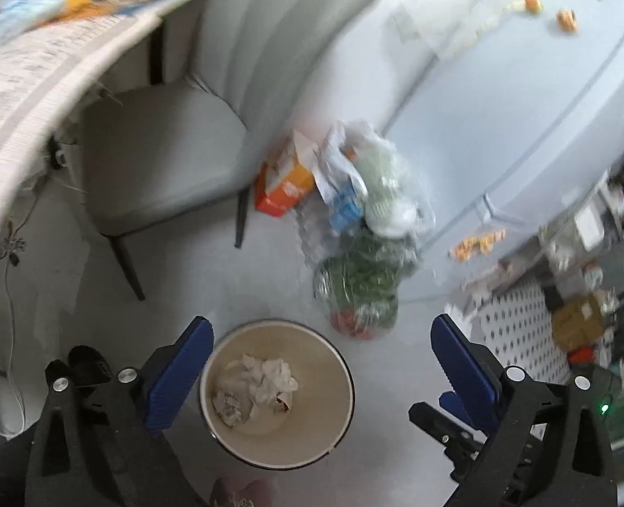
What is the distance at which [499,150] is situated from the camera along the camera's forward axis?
0.527m

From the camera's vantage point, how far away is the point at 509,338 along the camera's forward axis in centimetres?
125.3

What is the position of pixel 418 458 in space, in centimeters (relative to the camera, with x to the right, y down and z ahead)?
(40.2, 80.3, 78.3)

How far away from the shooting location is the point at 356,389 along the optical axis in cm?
84.5

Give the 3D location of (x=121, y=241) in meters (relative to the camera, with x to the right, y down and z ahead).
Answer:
(-0.398, -0.020, 0.474)

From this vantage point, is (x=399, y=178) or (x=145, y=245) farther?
(x=145, y=245)

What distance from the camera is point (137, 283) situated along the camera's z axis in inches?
24.73

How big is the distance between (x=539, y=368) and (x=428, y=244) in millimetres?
1525

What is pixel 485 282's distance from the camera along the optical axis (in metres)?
1.200

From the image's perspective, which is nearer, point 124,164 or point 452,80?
point 124,164

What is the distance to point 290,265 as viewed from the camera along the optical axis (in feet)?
3.223

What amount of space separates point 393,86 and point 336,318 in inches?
32.31

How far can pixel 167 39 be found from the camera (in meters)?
0.495

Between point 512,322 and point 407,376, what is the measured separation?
3.145ft

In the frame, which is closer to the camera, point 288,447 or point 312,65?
point 312,65

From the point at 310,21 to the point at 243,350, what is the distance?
1.976ft

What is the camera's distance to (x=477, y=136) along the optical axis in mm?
584

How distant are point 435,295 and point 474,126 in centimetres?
79.0

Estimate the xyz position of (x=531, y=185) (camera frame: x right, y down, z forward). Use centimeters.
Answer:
(51.2, -15.4, 47.6)

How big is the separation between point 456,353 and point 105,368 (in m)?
0.822

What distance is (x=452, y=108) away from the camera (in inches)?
25.41

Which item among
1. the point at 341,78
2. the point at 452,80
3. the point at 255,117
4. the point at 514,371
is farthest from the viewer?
the point at 341,78

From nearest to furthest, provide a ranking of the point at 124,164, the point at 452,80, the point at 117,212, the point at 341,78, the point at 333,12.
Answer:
the point at 333,12, the point at 117,212, the point at 124,164, the point at 452,80, the point at 341,78
